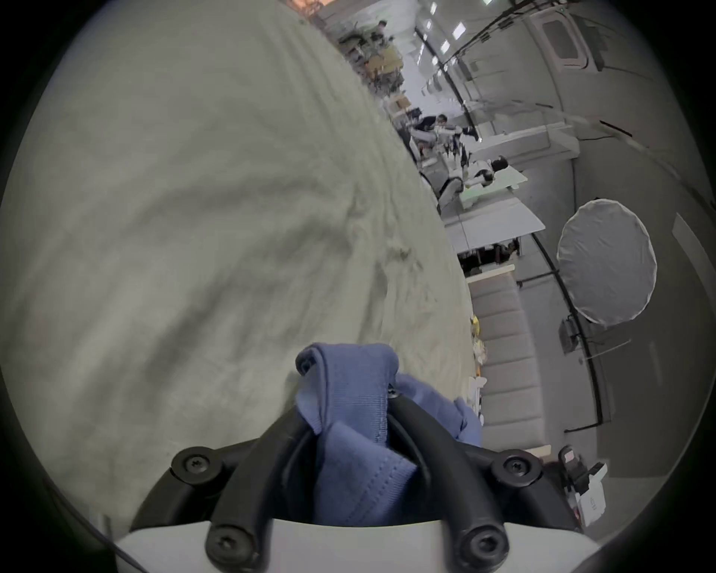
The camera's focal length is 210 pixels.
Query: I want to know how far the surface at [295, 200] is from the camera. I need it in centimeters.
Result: 17.7
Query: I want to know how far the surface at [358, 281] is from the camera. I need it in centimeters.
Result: 24.0
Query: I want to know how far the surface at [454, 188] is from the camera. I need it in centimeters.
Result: 261.8
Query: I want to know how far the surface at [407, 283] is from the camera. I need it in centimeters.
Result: 37.4
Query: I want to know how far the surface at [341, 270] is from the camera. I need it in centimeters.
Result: 21.5
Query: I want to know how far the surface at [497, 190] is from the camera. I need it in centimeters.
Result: 345.8
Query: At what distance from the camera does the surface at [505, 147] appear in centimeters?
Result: 406.3
